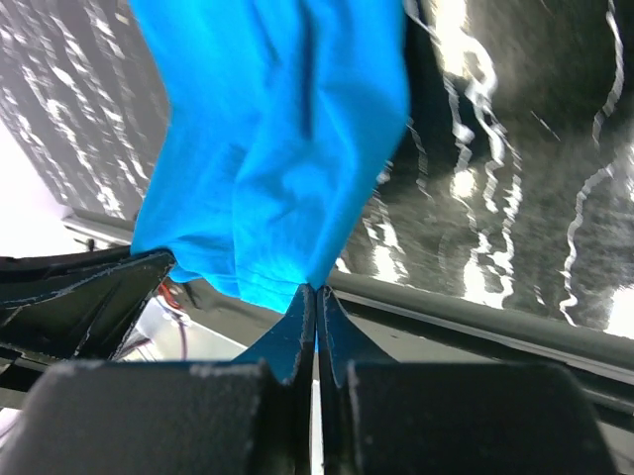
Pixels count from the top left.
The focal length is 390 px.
I want to know how far the surface at 85,289 is from the camera. It's roughly 21.2 cm from the lens.
I want to know how far the surface at 425,139 is from the camera. It's roughly 18.6 cm from the lens.
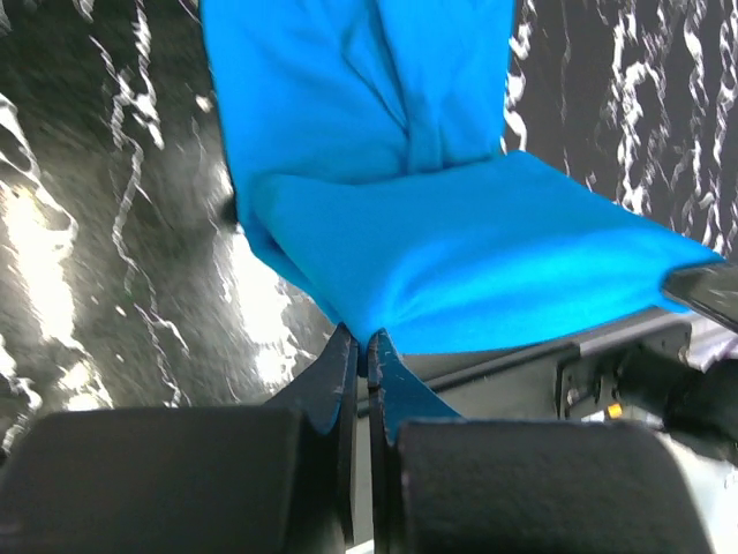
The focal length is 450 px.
I want to know how far the surface at 63,98 is from the camera. It's roughly 23.4 cm from the lens.
I want to know how far the surface at 484,262 is from the camera. It's roughly 17.4 cm from the lens.
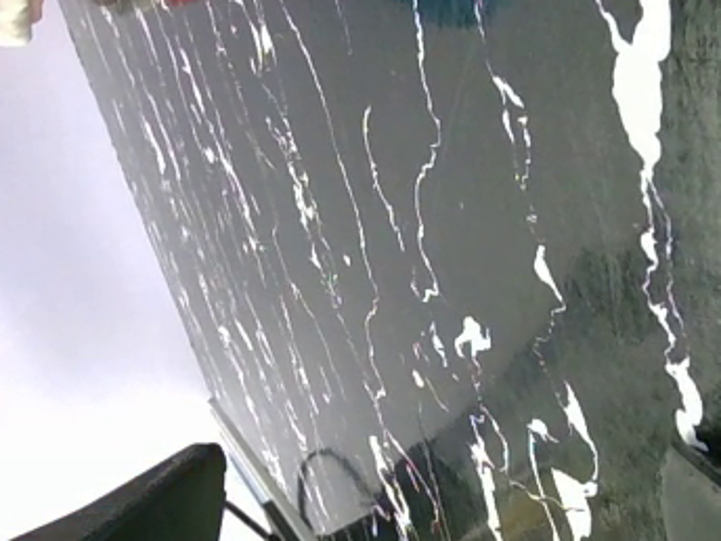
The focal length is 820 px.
I want to know how far the surface at 468,395 is from the camera. It's roughly 22.5 cm from the lens.
I want to know how far the surface at 367,105 is from the camera. It's roughly 21.6 cm from the lens.
